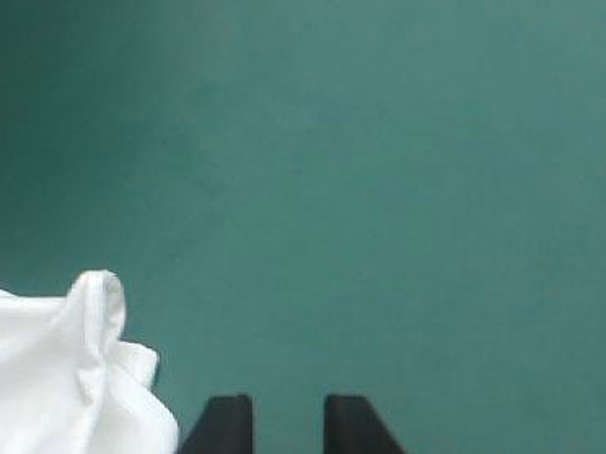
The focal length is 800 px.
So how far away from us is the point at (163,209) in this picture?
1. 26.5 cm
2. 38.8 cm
2
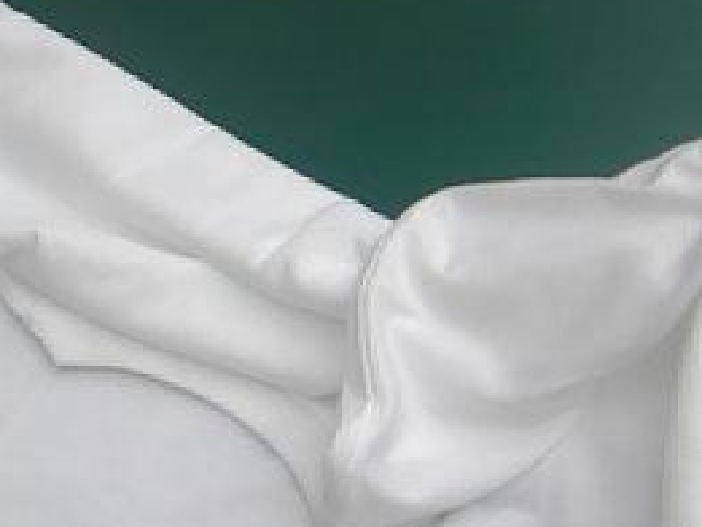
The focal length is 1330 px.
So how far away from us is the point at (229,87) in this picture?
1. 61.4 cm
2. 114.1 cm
1
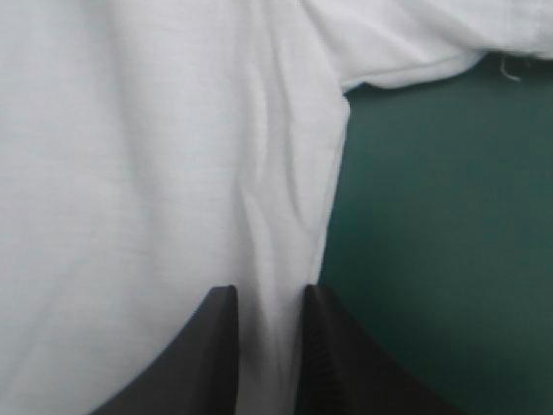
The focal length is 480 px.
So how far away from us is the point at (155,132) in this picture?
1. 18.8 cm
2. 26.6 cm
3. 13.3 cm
3
